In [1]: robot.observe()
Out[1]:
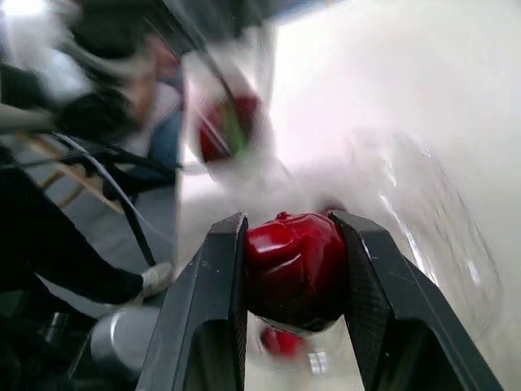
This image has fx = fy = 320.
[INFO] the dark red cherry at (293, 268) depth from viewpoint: 7 cm
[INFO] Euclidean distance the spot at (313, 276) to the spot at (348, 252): 1 cm
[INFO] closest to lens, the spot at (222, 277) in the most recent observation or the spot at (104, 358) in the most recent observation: The spot at (222, 277) in the most recent observation
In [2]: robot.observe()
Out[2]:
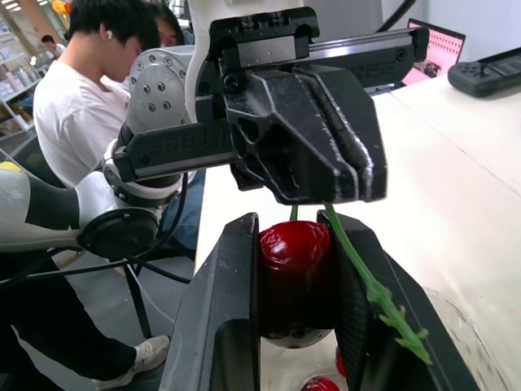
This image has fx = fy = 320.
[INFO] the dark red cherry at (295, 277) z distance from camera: 7 cm
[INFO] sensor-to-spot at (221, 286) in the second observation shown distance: 6 cm
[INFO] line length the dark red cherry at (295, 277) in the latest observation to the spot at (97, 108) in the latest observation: 86 cm
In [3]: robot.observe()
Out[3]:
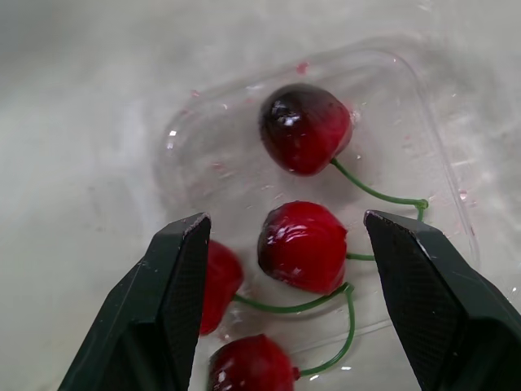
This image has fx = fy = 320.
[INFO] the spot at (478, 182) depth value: 11 cm
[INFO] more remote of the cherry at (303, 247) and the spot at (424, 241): The cherry at (303, 247)
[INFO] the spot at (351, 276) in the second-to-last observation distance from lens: 7 cm
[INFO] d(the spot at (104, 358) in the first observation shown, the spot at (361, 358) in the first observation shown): 37 cm
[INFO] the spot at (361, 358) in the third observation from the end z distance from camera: 7 cm
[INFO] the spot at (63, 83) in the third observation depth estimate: 14 cm
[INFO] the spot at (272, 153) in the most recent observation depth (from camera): 11 cm
